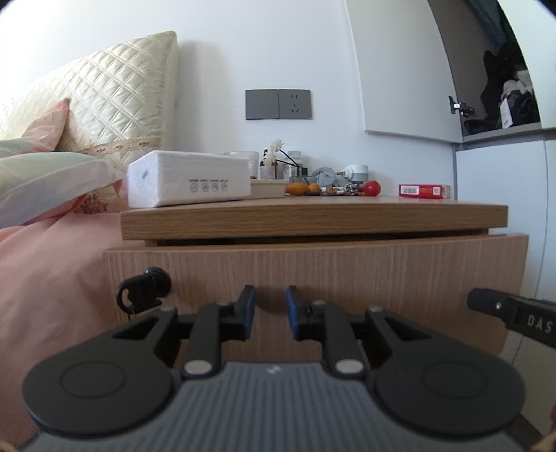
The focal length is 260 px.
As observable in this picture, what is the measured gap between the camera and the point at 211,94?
2.013ft

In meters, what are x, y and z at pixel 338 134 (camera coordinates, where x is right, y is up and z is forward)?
(0.169, 0.261, 0.645)

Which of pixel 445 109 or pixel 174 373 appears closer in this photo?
pixel 174 373

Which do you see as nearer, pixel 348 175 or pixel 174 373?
pixel 174 373

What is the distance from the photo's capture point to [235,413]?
0.144 feet

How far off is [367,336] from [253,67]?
0.72 meters

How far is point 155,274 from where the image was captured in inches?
5.95

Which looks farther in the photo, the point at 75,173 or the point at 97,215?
the point at 97,215

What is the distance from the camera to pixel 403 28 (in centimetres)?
56.3

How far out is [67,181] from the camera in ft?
0.88

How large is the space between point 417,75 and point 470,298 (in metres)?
0.74

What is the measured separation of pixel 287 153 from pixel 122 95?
17.12 inches

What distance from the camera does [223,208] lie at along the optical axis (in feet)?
0.65

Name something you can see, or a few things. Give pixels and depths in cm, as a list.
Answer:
- quilted cream headboard [115,104]: 46.8 cm
- wooden nightstand [313,216]: 20.1 cm
- white tissue pack [189,183]: 26.3 cm
- red ball [372,188]: 43.7 cm
- red box [422,190]: 36.4 cm

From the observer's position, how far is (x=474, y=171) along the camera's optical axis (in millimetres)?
573

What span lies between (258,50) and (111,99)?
41.7cm

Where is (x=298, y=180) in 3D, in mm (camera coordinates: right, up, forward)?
(50, 113, 572)

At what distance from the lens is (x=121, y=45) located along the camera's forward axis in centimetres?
46.7
